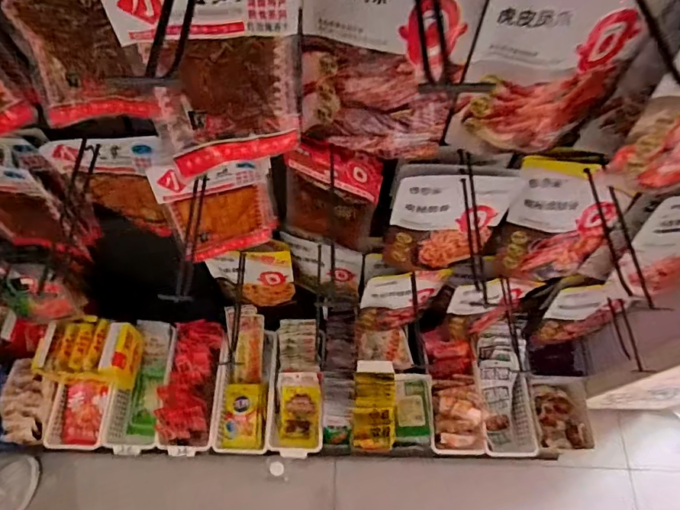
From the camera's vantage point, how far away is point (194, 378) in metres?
1.079

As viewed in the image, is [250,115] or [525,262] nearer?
[250,115]

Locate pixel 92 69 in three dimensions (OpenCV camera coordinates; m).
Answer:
(-0.269, -0.199, 0.520)

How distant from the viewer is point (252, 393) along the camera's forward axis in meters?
1.099

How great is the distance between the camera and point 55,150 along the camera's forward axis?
0.676 metres

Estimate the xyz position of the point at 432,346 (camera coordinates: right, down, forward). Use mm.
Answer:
(217, 219, 1104)

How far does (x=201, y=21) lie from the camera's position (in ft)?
1.335

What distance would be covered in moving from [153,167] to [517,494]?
3.991 feet

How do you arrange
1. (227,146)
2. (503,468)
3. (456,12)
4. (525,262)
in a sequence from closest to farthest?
1. (456,12)
2. (227,146)
3. (525,262)
4. (503,468)

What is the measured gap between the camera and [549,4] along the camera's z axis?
0.457 m

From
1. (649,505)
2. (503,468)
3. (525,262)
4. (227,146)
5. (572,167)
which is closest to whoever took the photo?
(227,146)

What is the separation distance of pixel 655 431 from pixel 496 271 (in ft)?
3.160

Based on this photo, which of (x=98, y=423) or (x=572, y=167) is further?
(x=98, y=423)

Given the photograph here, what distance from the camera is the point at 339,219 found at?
0.791m

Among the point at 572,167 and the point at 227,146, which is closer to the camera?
the point at 227,146

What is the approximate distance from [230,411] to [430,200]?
0.708m

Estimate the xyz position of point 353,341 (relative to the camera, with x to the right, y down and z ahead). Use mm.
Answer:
(31, 211, 1115)

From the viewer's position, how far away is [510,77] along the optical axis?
52.0cm

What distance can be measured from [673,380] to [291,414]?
869 mm

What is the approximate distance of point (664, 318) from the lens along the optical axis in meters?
0.797

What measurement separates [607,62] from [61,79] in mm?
580

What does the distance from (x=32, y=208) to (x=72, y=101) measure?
295mm

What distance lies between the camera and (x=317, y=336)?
112.2 cm
